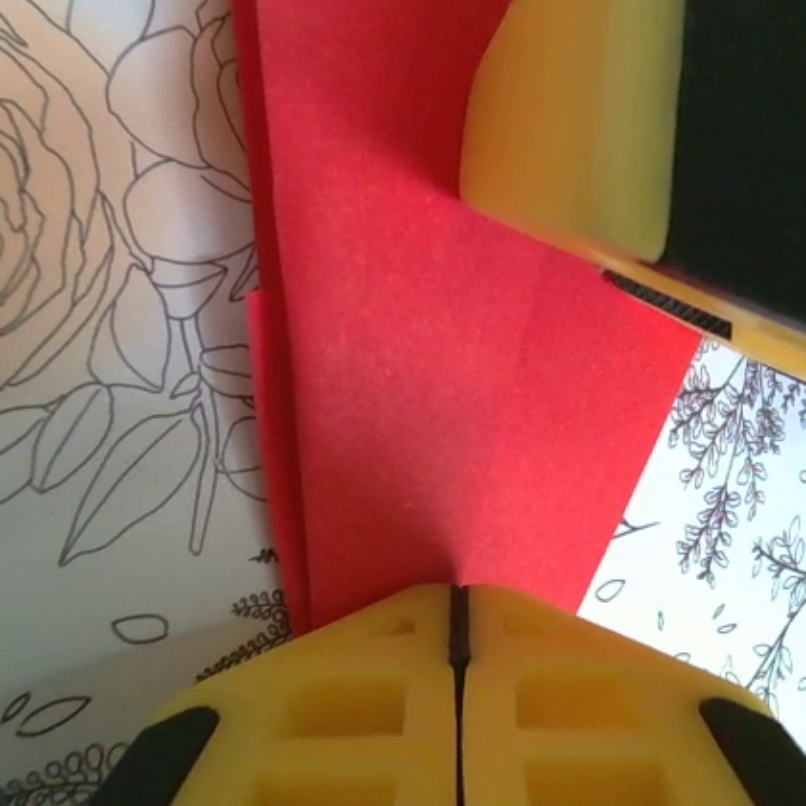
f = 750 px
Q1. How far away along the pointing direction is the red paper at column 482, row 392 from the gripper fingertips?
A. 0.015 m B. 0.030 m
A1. A

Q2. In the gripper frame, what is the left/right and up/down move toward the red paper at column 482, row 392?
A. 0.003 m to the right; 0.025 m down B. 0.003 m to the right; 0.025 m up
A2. B

